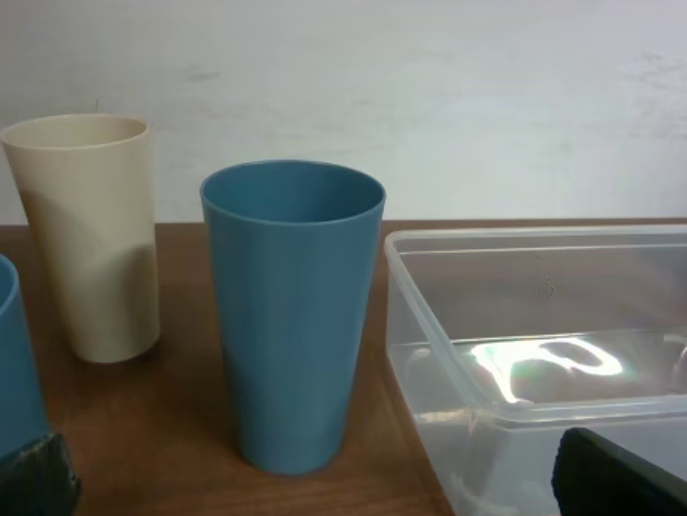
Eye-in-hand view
To be horizontally centred in the photo, the container at pixel (563, 327) would need to move left.
Along the image's vertical axis, the container at pixel (563, 327) is displaced from the blue cup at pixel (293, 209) in this direction: down.
To reach the container at pixel (563, 327), the blue cup would have to move horizontally in the image, toward the right.
Camera depth of the container at pixel (563, 327) relative to the blue cup: farther.
